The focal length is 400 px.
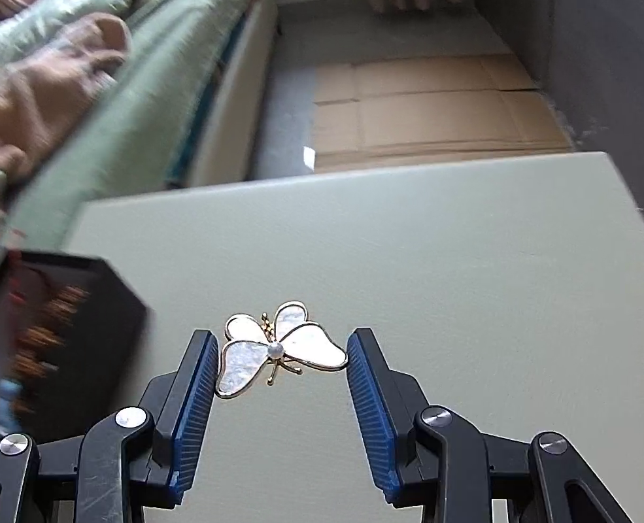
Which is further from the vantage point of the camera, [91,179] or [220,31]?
[220,31]

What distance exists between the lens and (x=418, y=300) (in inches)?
8.65

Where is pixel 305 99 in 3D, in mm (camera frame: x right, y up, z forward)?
(-44, 480, 1133)

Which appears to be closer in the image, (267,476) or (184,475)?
(184,475)

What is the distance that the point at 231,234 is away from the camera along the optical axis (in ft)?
0.890

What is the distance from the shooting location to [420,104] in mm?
1028

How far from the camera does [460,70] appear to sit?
109.8 centimetres

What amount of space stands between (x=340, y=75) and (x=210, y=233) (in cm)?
107.7

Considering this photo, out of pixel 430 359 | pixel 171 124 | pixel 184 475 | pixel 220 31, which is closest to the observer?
pixel 184 475

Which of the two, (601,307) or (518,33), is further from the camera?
(518,33)

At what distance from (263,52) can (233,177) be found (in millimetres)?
556

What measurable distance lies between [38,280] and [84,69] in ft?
1.124

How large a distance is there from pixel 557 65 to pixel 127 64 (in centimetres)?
99.3

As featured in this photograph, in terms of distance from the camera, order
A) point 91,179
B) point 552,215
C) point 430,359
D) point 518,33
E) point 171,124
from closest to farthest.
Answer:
point 430,359 < point 552,215 < point 91,179 < point 171,124 < point 518,33

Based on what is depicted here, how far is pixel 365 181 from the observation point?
0.278 m

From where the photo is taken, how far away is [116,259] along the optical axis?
0.276 m

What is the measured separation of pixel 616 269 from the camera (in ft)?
0.653

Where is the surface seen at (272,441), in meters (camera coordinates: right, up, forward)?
(-0.023, -0.091, 0.188)

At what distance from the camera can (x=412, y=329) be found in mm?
211

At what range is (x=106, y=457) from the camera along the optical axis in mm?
63

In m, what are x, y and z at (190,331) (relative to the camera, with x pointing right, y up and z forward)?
(-0.078, -0.043, 0.232)

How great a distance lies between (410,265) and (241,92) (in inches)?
29.77

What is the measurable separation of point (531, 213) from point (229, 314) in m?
0.200
